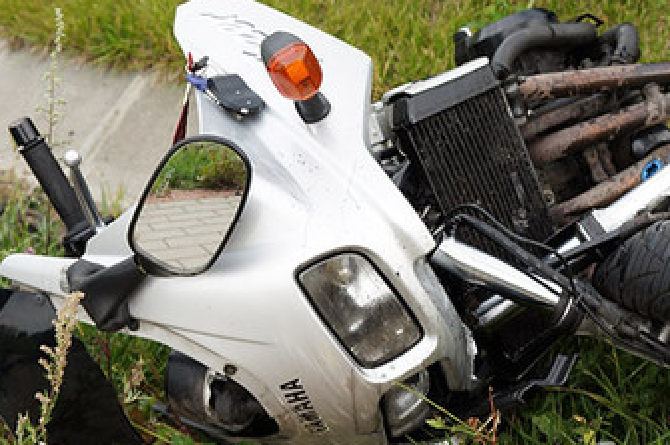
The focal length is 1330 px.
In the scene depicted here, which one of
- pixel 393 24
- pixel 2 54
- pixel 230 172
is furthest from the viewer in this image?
pixel 2 54

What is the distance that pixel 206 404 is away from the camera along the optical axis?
339cm

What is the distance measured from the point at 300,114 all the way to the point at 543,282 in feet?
2.24

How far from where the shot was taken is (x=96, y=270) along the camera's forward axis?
10.4 feet

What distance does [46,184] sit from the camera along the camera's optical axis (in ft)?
11.4

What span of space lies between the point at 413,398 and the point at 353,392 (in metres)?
0.22

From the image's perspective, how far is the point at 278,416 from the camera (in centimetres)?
316

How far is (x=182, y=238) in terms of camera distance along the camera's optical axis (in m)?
3.07

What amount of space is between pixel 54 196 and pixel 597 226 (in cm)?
140

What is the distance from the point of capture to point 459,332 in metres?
3.10

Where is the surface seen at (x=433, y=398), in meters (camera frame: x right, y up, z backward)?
(0.25, -0.44, -3.30)

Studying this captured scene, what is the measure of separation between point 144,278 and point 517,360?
947 mm

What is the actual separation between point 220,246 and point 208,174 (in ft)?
0.56

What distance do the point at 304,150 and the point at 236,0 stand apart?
2.49ft

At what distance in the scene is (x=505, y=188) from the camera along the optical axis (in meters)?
3.37

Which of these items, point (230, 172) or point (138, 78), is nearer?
point (230, 172)

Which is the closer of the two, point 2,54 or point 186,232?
point 186,232

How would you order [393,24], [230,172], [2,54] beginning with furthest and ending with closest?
1. [2,54]
2. [393,24]
3. [230,172]

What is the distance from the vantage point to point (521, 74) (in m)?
3.67

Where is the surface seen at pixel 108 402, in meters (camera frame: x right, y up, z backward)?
(-0.58, -0.46, -3.42)

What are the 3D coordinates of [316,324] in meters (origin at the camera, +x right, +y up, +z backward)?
(-0.04, -0.23, -2.96)

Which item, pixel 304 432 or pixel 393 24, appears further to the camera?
pixel 393 24

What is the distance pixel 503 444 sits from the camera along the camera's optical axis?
3398 millimetres
